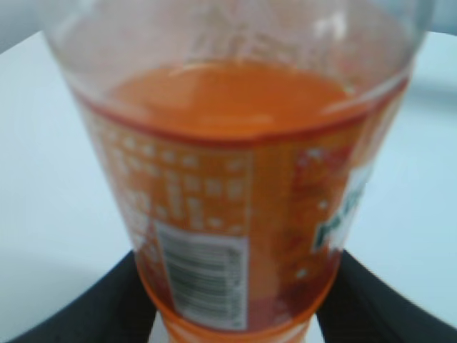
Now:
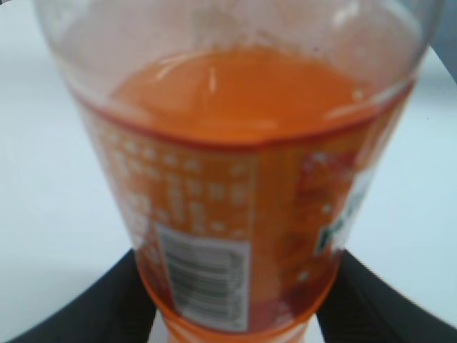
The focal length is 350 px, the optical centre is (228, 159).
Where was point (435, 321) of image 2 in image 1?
on the gripper
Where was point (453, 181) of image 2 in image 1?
out of view
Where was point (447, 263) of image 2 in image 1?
out of view
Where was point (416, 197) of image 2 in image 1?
out of view
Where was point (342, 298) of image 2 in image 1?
on the gripper
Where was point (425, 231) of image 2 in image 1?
out of view
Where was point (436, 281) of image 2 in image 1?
out of view
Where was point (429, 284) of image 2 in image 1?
out of view
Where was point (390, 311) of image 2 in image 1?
on the gripper
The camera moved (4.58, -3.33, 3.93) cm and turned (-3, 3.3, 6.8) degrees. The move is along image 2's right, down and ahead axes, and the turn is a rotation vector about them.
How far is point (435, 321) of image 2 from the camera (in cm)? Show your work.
In image 1: it moves with the camera, so can't triangulate
Depth by eye: about 7.2 cm
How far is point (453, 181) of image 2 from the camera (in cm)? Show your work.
In image 1: out of view, so can't triangulate
Depth by eye: about 23.6 cm
